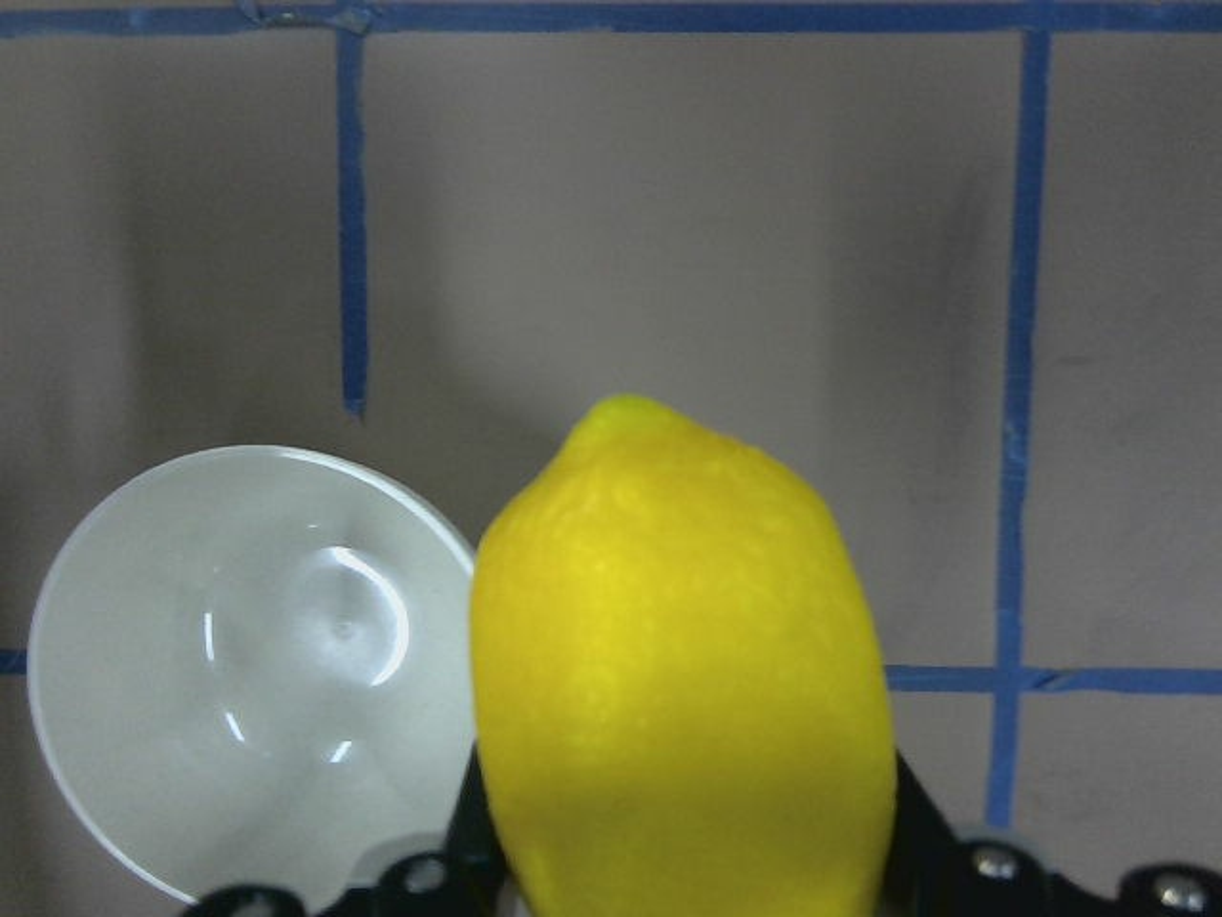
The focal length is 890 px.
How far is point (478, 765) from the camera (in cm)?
14.5
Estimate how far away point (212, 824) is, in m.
0.31
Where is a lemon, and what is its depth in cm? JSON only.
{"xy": [684, 717], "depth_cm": 13.4}
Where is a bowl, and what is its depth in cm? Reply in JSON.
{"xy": [249, 663], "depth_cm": 34.0}
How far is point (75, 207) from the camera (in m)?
0.33
